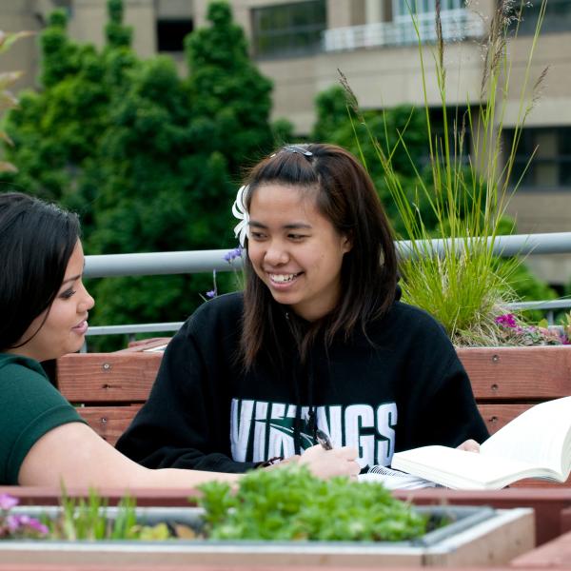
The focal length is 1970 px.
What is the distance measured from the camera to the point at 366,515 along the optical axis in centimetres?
244

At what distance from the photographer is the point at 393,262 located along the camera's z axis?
5628mm

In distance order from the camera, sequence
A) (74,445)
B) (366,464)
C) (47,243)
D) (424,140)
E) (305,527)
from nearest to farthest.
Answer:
(305,527) < (74,445) < (47,243) < (366,464) < (424,140)

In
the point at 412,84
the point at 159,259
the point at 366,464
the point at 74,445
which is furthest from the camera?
the point at 412,84

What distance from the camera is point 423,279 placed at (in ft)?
23.7

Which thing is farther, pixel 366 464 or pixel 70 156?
pixel 70 156

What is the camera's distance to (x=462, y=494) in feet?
8.94

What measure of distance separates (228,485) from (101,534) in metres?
0.18

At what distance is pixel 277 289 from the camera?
5331mm

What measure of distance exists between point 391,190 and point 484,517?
4789 mm

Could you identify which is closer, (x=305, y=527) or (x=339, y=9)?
(x=305, y=527)

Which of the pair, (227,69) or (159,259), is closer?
(159,259)

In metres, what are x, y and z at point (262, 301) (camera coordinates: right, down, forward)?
(-0.06, 0.04, 5.45)

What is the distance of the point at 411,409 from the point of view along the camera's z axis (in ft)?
17.1

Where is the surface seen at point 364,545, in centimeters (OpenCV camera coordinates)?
(9, 31, 233)

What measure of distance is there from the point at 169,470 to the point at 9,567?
1.50 metres

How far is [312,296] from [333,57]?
1777 inches

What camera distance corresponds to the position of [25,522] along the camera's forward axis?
2.60 metres

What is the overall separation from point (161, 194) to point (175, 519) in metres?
40.0

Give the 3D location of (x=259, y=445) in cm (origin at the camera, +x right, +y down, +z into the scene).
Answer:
(-7, 43, 523)

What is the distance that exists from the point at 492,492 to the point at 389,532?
370 millimetres

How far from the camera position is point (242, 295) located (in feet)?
18.6

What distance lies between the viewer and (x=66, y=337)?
4.44m
